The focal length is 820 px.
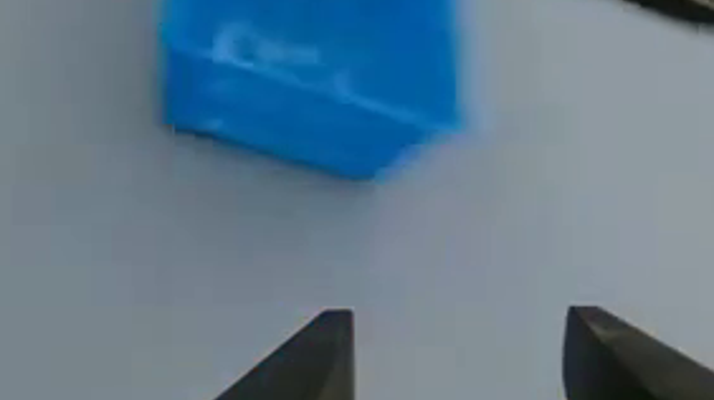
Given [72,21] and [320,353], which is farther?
[72,21]

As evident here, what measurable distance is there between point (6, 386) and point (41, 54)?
0.134 meters

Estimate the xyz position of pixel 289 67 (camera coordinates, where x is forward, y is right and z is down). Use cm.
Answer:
(36.7, -3.0, -5.9)

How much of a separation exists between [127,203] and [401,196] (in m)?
0.119

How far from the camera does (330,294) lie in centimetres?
32.0

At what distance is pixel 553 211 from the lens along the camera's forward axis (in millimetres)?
398

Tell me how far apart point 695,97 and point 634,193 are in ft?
0.390

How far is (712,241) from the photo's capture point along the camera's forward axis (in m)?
0.436

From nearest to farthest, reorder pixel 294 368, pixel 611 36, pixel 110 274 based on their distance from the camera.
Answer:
pixel 294 368 < pixel 110 274 < pixel 611 36

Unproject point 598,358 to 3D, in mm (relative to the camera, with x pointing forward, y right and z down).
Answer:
(91, 27, 18)

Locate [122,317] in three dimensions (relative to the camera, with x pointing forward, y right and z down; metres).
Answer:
(0.281, -0.079, 0.040)

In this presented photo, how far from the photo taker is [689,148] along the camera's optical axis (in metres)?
0.477

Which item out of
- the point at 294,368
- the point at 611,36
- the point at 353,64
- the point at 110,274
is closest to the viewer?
the point at 294,368

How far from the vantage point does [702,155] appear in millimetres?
476

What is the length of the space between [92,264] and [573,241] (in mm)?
223

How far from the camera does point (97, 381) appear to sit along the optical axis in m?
0.265

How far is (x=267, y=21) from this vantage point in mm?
383

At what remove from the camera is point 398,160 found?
13.28 inches

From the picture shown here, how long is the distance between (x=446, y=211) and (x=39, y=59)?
181 mm

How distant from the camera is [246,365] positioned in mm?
289

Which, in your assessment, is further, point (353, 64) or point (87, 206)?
point (353, 64)

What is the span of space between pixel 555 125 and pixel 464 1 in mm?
88
